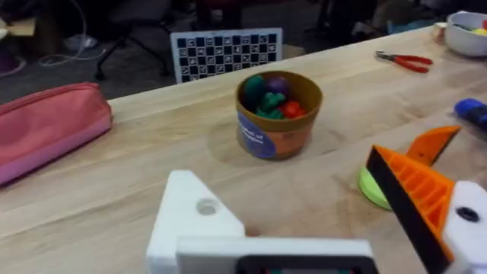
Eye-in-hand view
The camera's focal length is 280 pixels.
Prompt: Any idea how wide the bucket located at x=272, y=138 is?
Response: Roughly 0.120 m.

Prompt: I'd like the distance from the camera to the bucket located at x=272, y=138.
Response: Roughly 0.428 m.

